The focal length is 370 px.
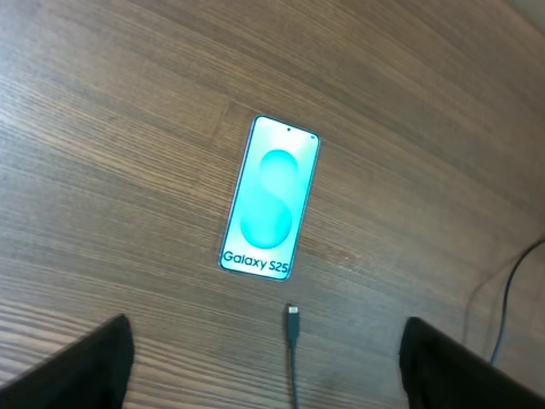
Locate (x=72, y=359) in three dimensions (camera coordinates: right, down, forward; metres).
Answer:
(-0.037, 0.029, 0.068)

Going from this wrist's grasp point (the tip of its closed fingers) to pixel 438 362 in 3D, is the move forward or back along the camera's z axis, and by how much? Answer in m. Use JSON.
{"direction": "back", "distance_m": 0.020}

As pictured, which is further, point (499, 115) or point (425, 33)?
point (499, 115)

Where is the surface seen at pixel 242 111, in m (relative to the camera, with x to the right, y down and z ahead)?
(-0.028, -0.086, 0.344)

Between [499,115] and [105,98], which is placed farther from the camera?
[499,115]

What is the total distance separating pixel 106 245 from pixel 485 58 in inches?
19.06

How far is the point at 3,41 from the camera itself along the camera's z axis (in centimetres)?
27.6

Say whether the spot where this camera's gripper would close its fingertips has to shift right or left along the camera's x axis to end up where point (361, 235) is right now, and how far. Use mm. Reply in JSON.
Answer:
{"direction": "right", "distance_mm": 95}

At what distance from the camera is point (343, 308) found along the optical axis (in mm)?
384

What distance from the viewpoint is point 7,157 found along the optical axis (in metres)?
0.277

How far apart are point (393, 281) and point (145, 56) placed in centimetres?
33.5

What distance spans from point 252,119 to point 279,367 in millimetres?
241

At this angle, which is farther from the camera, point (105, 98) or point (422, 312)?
point (422, 312)

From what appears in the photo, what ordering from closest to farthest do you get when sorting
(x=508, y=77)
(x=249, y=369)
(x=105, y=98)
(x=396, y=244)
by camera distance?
(x=105, y=98), (x=249, y=369), (x=396, y=244), (x=508, y=77)

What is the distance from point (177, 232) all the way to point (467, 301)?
35.7cm

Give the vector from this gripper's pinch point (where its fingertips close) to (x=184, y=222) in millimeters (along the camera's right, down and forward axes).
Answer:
(-77, -18, 230)

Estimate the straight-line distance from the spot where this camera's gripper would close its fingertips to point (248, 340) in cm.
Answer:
27.0

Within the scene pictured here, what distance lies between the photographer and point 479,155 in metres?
0.454

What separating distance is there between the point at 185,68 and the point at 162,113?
45mm

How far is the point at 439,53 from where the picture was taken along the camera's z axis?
1.412 ft

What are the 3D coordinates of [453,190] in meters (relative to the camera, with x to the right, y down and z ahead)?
(0.217, -0.017, 0.438)

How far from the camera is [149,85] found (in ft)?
1.031

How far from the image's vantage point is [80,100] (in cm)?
29.5

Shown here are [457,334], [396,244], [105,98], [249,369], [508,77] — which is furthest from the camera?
[508,77]

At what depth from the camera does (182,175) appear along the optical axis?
32.4cm

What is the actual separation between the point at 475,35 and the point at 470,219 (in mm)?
227

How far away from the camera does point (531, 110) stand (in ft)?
1.603
